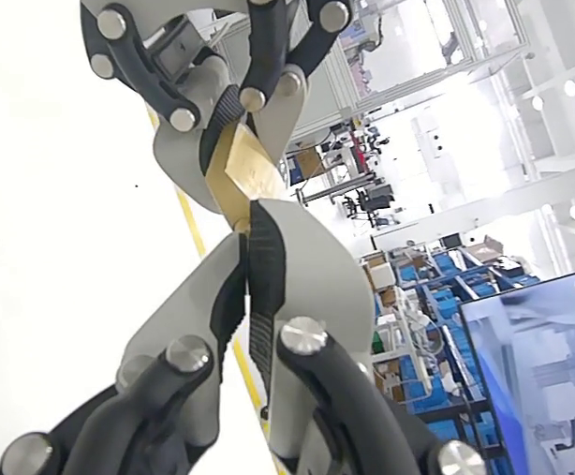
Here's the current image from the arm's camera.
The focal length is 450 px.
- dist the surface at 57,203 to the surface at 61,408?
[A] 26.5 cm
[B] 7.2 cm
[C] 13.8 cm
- C
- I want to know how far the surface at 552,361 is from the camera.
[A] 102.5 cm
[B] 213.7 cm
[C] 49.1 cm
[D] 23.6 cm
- B
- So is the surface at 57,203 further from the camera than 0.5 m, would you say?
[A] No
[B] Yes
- A
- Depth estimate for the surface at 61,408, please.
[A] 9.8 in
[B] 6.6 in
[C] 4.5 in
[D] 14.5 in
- A
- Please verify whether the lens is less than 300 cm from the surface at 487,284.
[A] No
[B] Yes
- A
